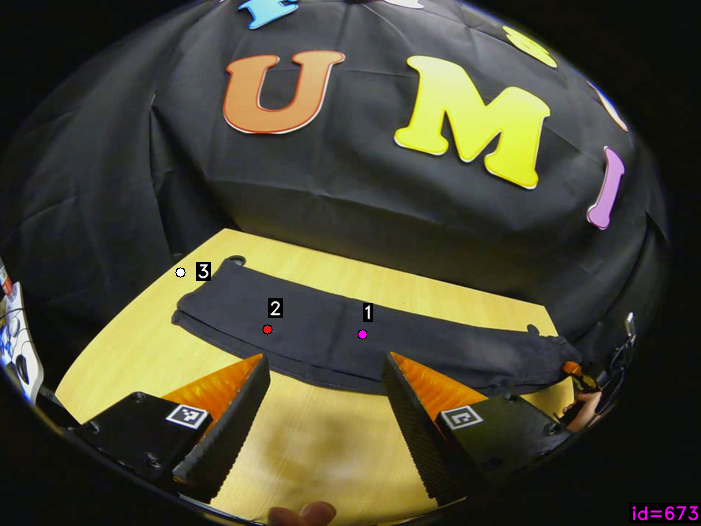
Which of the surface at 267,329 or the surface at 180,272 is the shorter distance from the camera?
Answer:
That would be the surface at 267,329.
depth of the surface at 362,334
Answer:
That's 41 cm.
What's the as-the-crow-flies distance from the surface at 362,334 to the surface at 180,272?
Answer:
Just about 45 cm.
